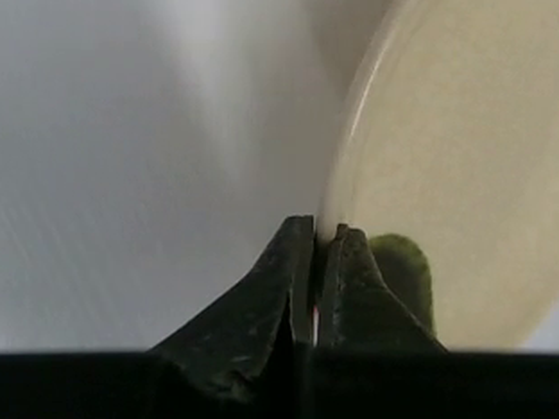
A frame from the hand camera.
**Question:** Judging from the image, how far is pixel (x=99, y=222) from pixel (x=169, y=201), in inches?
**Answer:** approx 0.8 in

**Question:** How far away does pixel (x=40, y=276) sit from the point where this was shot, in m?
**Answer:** That's 0.212 m.

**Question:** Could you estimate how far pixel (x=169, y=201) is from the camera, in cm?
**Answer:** Looks like 21.5 cm.

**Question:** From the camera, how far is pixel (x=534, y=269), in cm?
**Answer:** Approximately 21.7 cm.

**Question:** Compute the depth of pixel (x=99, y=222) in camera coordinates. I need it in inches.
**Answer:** That's 8.3 in.

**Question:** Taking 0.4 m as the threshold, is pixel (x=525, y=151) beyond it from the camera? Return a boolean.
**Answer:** False

